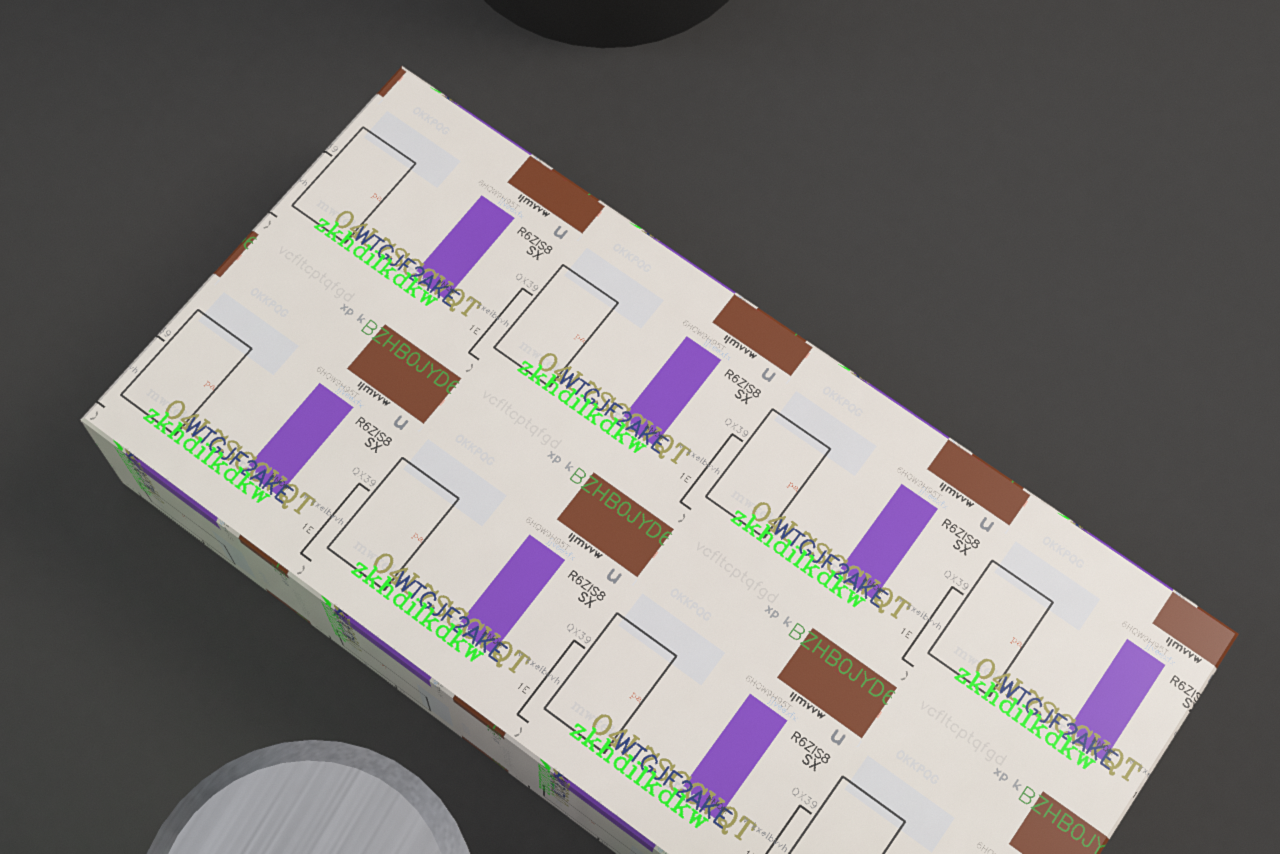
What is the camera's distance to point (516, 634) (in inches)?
15.62

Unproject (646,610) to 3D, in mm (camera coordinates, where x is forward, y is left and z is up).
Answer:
(400, -1, -39)

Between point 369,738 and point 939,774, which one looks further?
point 369,738

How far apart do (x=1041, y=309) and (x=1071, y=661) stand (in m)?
0.11

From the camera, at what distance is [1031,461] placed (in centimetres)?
46.3

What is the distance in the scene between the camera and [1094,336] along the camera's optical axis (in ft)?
1.56

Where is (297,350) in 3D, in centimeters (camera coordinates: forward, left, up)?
(41.7, 7.5, 1.7)

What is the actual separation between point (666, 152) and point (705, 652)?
0.489 ft

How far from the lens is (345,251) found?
1.396 feet

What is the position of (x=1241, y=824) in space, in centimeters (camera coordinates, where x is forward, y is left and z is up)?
(43.4, -13.8, -9.1)

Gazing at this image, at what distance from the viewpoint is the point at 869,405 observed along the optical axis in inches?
16.46

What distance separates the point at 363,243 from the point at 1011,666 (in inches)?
6.71

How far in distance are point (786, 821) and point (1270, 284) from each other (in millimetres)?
200

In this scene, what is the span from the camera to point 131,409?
0.41m

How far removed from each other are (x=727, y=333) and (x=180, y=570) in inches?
5.52

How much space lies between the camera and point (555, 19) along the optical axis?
48.8cm

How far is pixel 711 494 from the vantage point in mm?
409

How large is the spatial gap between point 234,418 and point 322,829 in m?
0.14

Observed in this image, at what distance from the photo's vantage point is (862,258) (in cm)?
48.0

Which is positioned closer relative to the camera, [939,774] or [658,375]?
[939,774]
